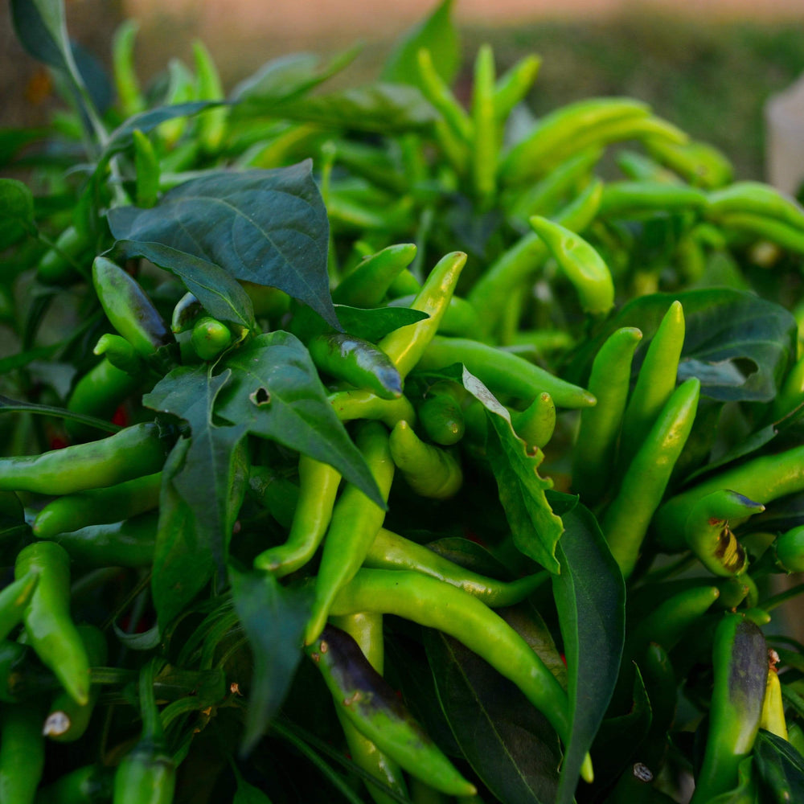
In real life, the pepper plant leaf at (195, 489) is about 7 centimetres long.
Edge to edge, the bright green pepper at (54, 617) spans 1 centimetre.
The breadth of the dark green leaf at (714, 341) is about 4 centimetres.
